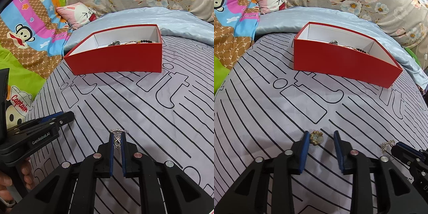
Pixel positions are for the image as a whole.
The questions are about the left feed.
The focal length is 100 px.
estimated depth of the spot at pixel (128, 73): 20.2 cm
estimated depth of the spot at pixel (123, 52): 16.9 cm
estimated depth of the spot at pixel (59, 132): 18.5 cm
estimated depth of the spot at pixel (160, 36): 14.8 cm
estimated depth of the spot at pixel (132, 150): 8.2 cm
estimated depth of the spot at pixel (31, 96): 31.4 cm
camera range to the spot at pixel (41, 171): 14.9 cm
